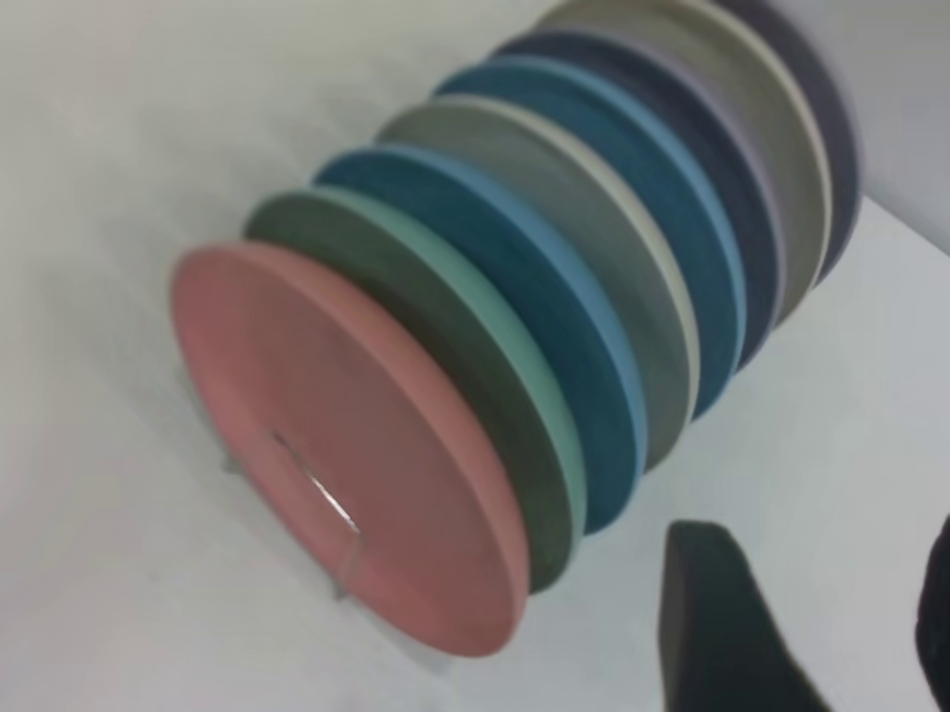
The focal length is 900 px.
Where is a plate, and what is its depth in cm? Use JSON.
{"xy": [328, 401], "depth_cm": 35.4}
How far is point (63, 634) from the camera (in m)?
0.416
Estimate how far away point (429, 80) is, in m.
0.580
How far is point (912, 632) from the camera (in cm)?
54.4
